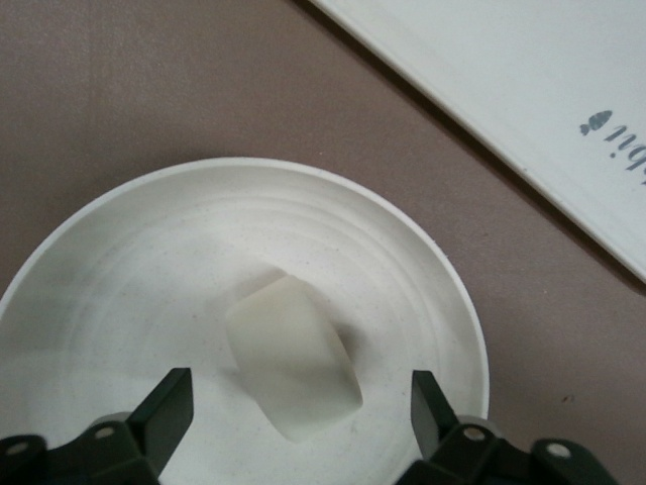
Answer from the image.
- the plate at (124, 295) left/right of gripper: left
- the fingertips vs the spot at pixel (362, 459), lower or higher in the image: higher
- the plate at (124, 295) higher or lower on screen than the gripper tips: higher
